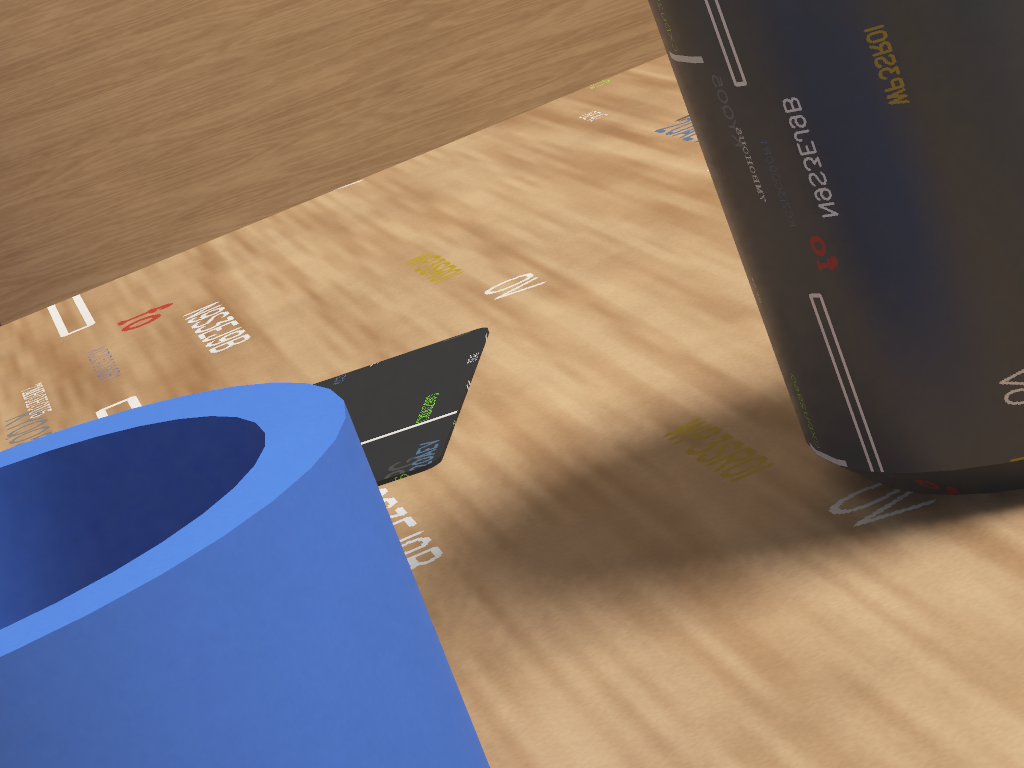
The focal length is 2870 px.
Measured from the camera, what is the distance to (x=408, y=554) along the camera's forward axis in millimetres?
427

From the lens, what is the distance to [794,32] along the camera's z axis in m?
0.341

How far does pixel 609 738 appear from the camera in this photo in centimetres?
32.8

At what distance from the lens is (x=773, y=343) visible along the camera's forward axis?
0.380m

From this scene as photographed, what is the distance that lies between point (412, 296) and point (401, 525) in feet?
0.552

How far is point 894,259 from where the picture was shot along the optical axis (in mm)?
346

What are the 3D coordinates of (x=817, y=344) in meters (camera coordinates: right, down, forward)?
(0.039, -0.005, 0.363)

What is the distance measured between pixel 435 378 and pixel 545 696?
0.180m

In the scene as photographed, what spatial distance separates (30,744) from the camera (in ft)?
0.887

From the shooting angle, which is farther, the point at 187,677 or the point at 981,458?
the point at 981,458

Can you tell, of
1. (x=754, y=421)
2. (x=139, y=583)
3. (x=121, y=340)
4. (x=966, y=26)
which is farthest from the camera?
(x=121, y=340)

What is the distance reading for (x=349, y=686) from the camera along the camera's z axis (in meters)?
0.291

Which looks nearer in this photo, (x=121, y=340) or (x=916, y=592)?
(x=916, y=592)

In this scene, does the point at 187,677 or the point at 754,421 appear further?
the point at 754,421

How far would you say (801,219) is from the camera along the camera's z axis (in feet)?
1.160

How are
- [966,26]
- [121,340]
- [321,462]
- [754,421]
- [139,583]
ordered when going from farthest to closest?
1. [121,340]
2. [754,421]
3. [966,26]
4. [321,462]
5. [139,583]

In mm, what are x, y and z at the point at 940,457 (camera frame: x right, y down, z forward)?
(53, 9, 354)

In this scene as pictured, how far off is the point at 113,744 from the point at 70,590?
82mm

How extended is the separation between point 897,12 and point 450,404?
183 mm

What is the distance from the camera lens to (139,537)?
0.350 m

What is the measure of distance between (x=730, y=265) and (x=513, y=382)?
0.051 meters

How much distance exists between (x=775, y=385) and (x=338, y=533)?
0.158 metres

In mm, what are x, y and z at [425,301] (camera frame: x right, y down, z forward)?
(-18, -17, 596)
